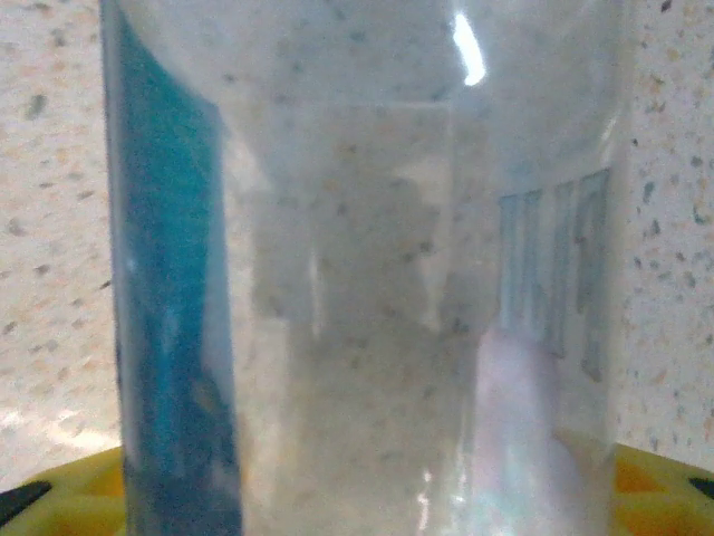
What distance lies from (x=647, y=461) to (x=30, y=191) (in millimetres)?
126

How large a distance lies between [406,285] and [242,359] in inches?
1.61

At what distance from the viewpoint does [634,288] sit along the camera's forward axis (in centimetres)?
10.1

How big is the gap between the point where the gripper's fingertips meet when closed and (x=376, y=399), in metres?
0.012

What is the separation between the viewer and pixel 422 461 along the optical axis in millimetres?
107

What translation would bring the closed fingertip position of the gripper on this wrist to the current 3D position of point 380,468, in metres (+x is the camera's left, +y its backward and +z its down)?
(-0.004, -0.014, 0.014)

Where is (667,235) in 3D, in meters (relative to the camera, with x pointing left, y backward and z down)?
(-0.071, -0.099, -0.009)

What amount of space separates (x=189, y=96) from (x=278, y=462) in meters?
0.085

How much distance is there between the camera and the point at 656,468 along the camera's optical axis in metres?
0.065

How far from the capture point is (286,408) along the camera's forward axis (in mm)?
102

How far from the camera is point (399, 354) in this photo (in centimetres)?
10.2

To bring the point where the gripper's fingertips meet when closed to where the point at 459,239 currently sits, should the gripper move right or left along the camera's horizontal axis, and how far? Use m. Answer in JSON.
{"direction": "right", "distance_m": 0.021}

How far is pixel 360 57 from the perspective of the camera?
0.088 metres

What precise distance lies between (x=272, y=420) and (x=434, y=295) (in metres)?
0.048

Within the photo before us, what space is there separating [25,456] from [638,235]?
15.3cm

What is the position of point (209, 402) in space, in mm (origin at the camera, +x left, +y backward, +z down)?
(34, -100, 30)

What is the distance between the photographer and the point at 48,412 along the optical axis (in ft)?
0.331

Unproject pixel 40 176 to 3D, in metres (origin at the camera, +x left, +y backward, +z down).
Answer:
(0.066, -0.090, -0.020)

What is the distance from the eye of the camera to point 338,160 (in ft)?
0.303

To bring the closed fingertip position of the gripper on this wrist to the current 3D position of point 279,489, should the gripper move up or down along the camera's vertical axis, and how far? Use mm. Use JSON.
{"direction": "down", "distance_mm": 19}

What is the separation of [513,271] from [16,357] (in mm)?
115

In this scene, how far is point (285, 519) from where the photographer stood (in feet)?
0.355
